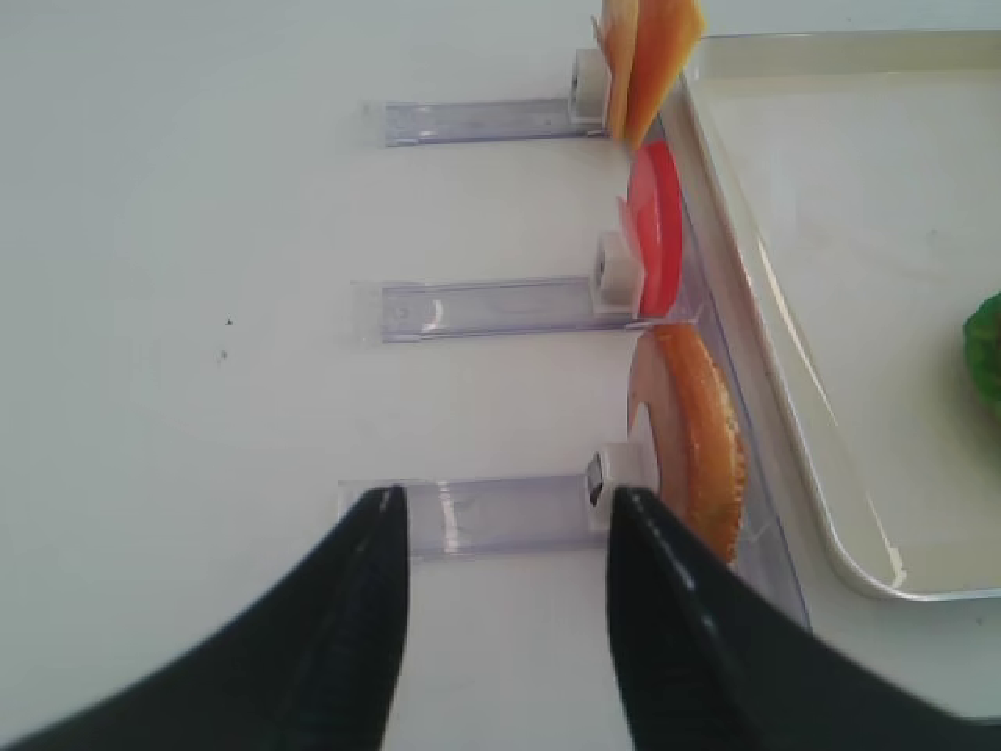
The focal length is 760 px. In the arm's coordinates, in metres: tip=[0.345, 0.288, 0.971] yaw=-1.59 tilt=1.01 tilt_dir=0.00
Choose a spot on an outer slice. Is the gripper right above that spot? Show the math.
Outer slice: pixel (676, 379)
Going straight down, the gripper lands at: (524, 741)
Error right in the picture ≈ 0.055 m
Error up in the picture ≈ 0.094 m
Picture right, in the arm's axes = (cos(yaw), sin(yaw)) = (cos(-1.59), sin(-1.59)) = (-0.019, -1.000)
Picture up, in the arm's axes = (-sin(yaw), cos(yaw)) = (1.000, -0.019)
Move = error right × picture right + error up × picture up = 0.055 × (-0.019, -1.000) + 0.094 × (1.000, -0.019) = (0.093, -0.057) m
Target = tip + move = (0.345, 0.288) + (0.093, -0.057) = (0.438, 0.231) m
Length of the move = √(0.093² + (-0.057)²) = 0.109 m
Lined up (within 0.02 m)? 0.109 ≥ 0.02, so no
